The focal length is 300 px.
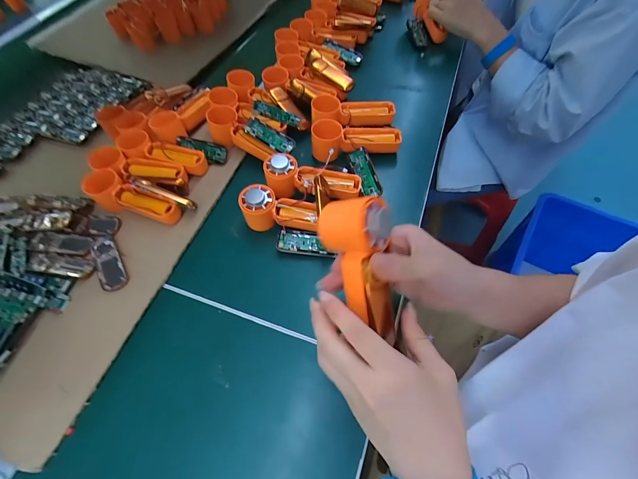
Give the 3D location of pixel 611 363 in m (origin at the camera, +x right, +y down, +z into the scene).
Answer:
(0.199, 0.084, 0.201)

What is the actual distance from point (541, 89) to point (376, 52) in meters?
0.300

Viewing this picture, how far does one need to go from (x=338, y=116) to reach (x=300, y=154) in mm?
80

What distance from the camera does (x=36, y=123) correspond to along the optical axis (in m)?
0.522

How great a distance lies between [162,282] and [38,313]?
140mm

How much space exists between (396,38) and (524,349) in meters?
0.628

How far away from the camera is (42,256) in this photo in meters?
0.378

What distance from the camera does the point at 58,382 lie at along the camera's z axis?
0.305 meters

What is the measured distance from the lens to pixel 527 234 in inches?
36.02

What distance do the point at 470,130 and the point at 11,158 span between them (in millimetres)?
882

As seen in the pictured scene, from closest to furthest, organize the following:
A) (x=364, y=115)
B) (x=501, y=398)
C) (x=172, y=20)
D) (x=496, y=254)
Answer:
(x=501, y=398), (x=364, y=115), (x=172, y=20), (x=496, y=254)

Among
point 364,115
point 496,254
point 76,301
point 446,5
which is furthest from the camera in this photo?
point 496,254

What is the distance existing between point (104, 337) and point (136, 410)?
0.290 ft

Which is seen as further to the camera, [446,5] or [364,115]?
[446,5]

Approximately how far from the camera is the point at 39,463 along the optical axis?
272 millimetres

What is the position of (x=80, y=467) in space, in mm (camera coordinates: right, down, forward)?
(-218, 209, 272)

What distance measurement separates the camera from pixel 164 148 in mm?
437

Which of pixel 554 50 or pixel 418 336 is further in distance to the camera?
pixel 554 50

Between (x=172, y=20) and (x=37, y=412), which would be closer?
(x=37, y=412)

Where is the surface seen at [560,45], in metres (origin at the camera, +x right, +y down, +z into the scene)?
(0.372, -0.298, 0.458)

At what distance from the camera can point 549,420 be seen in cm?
22.3

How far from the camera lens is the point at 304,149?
1.501ft

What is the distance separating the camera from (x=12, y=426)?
0.935 ft
